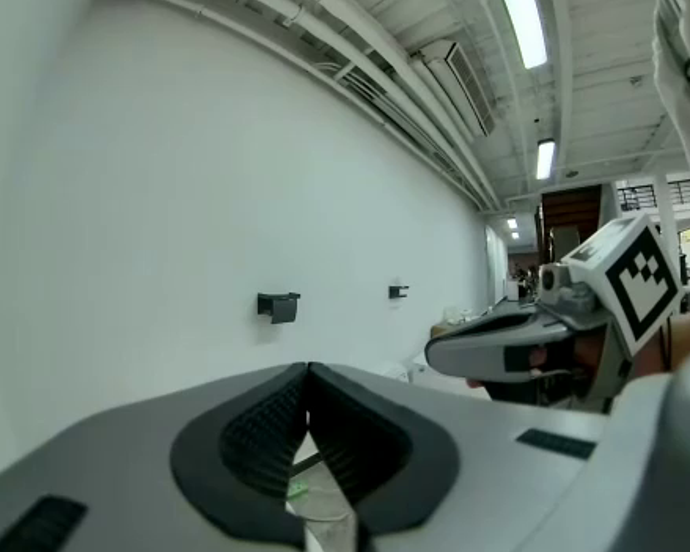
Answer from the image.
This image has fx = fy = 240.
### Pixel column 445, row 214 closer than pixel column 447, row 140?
no

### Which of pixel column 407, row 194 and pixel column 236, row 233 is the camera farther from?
Pixel column 407, row 194 is further away.

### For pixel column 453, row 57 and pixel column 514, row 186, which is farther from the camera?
The farther one is pixel column 514, row 186.

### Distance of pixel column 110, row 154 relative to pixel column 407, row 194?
Roughly 219 centimetres.

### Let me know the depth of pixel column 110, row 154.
That's 54 centimetres.

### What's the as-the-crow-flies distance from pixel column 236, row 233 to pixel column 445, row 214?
About 270 centimetres.

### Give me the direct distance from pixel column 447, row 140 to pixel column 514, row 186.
Looks like 267 centimetres.

